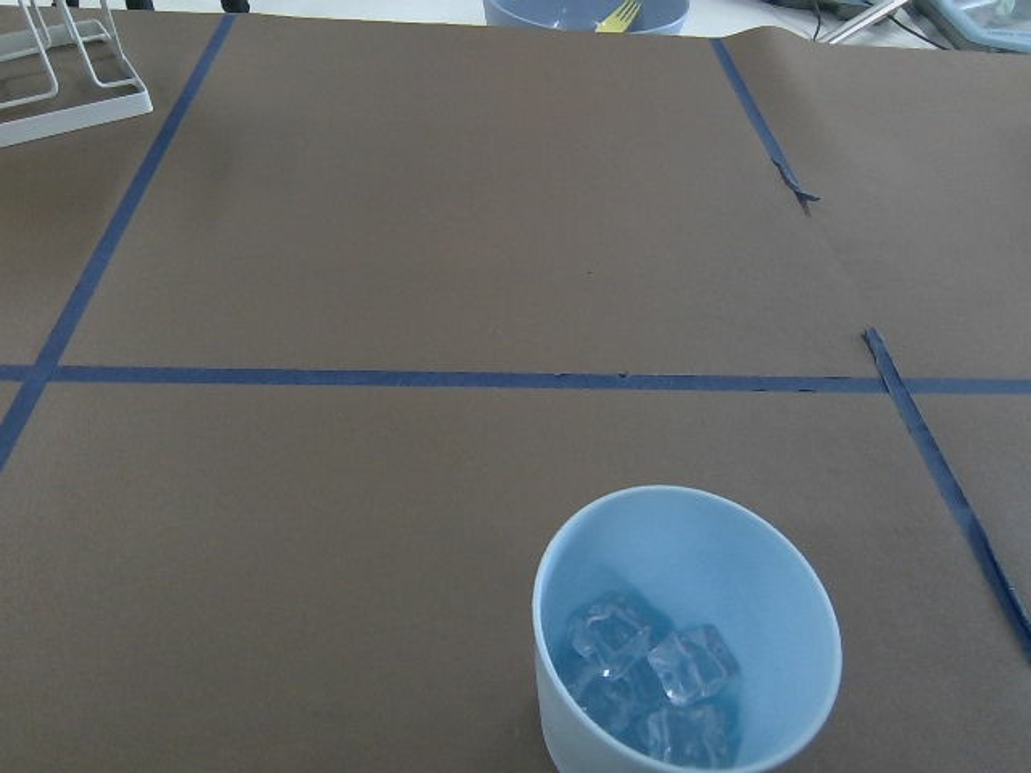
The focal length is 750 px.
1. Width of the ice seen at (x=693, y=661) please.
2.3 cm
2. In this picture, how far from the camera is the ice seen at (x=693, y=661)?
23.6 cm
